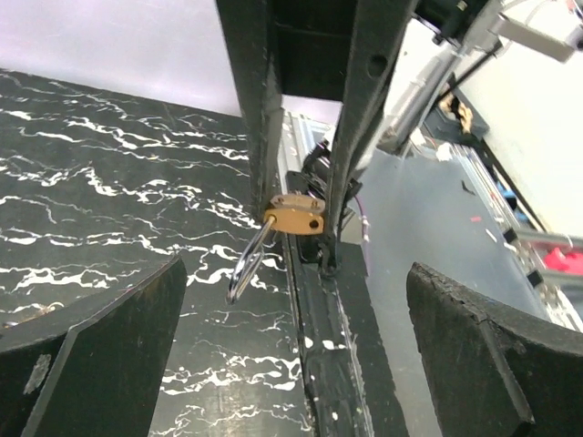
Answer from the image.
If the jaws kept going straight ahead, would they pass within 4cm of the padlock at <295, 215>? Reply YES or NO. YES
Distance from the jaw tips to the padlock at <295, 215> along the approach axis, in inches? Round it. about 2in
